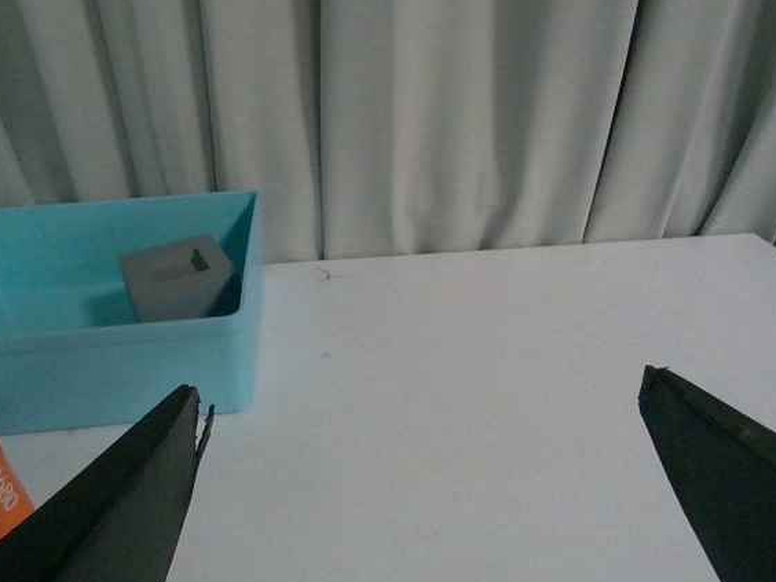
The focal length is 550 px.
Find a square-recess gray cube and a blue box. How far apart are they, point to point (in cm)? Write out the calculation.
Square-recess gray cube: pixel (180, 279), depth ≈ 47.0 cm
Blue box: pixel (3, 307), depth ≈ 59.3 cm
Difference in the image plane ≈ 23.7 cm
Depth difference = 59.3 - 47.0 = 12.3 cm
Straight-line distance = √(difference in the image plane² + depth difference²) = √(23.7² + 12.3²) = 26.7 cm
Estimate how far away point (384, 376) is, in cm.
48.5
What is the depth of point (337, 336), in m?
0.537
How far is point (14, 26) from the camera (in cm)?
51.3
